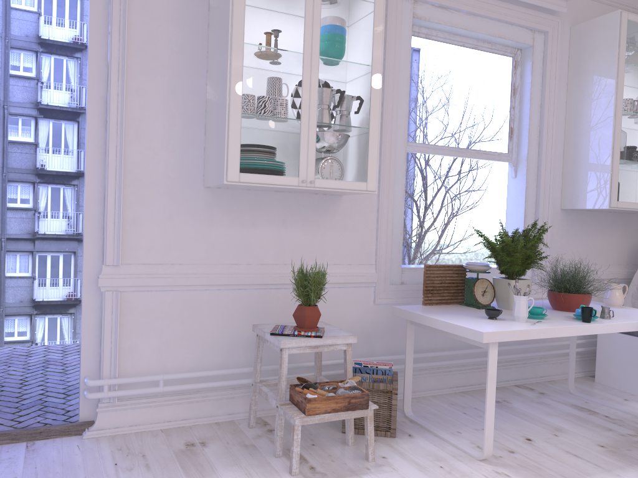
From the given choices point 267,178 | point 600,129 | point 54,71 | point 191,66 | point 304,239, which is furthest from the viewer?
point 54,71

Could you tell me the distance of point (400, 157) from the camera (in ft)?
11.3

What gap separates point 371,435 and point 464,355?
55.7 inches

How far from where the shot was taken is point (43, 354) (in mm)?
4133

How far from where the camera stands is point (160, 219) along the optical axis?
9.20ft

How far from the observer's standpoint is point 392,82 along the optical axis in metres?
3.35

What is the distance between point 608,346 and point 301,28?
301cm

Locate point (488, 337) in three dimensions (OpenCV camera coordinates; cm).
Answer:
(75, 43, 245)

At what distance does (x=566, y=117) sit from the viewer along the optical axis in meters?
4.00

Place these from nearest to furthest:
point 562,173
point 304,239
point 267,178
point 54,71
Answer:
point 267,178 → point 304,239 → point 562,173 → point 54,71

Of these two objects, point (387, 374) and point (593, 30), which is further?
point (593, 30)

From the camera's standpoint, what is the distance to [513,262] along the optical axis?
10.1 feet

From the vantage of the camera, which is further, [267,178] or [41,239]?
[41,239]

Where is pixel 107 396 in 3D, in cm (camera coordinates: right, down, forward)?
(-102, 76, 267)

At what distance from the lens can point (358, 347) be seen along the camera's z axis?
3.34 m

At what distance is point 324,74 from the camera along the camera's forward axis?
8.94 ft

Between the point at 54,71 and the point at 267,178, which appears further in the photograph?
the point at 54,71

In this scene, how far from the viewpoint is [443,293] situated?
322cm

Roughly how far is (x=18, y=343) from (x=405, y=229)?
4144mm

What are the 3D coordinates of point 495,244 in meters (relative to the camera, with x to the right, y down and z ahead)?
(0.97, 0.03, 3.05)

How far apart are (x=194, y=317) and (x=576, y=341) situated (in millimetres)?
2824

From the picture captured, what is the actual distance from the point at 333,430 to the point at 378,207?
4.30ft

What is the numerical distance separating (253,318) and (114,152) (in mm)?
1122
